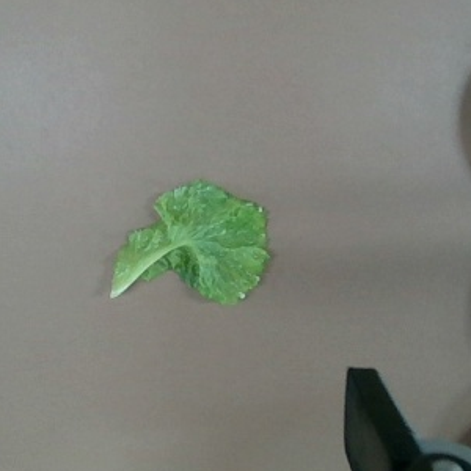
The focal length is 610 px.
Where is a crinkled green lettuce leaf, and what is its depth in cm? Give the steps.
Pixel: (208, 237)
Endpoints: (127, 237), (265, 245)
Apparent size = √((265 − 127)² + (245 − 237)²) = 138 px
Actual size ≈ 14.4 cm
Distance = focal length × actual size / apparent size = 610 × 14.4 / 138 = 63.7 cm
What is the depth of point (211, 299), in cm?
62.6
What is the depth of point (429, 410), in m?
0.660
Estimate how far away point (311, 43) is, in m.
0.631
